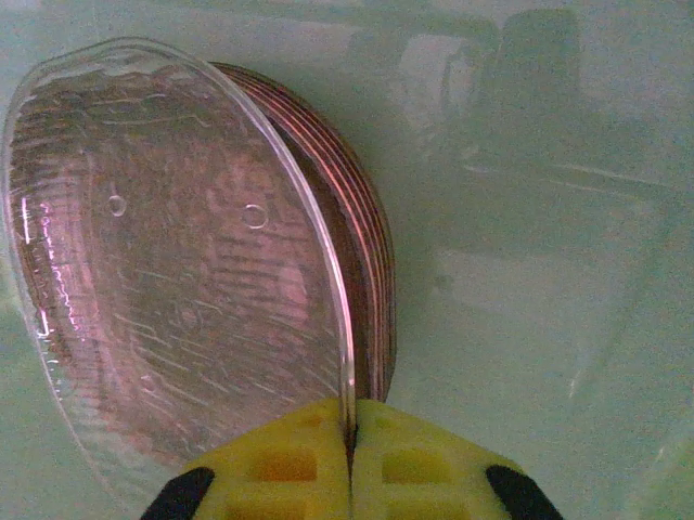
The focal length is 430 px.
Between pixel column 264, row 70 and pixel column 641, row 81, the one lying at greater depth is pixel column 264, row 70.
Depth-wise, pixel column 526, row 375 exceeds pixel column 320, row 439 by 7.5 cm.
Taking depth into account, pixel column 350, row 33 and pixel column 613, row 125 are 7.5 cm apart.
The z-distance from the camera to pixel column 350, row 33 is 12.2 cm.
The z-distance from the camera to pixel column 613, row 125 is 10.9 cm.
Seen from the camera, pixel column 484, row 69 lies at a depth of 11.4 cm.
